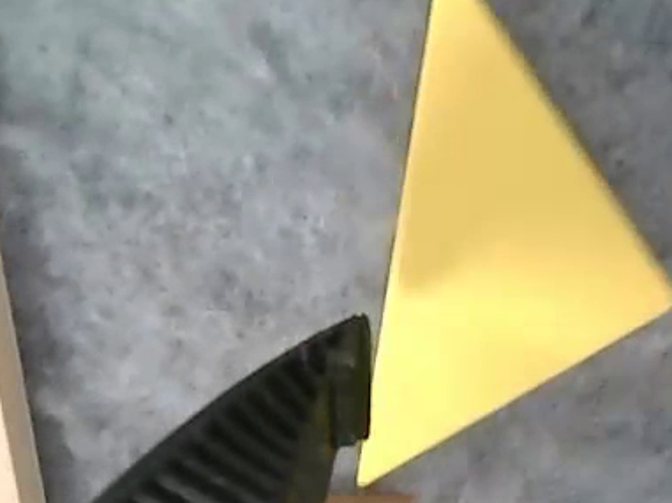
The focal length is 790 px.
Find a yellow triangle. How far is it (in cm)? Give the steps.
Location: (558, 253)
Opposite edges: (399, 217), (652, 256)
Apparent size = √((652 − 399)² + (256 − 217)²) = 256 px
Actual size ≈ 4.4 cm
Depth = focal length × actual size ÷ apparent size = 790 × 4.4 ÷ 256 = 13.6 cm
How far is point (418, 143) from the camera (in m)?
0.13
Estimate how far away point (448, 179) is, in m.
0.13
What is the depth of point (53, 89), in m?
0.13
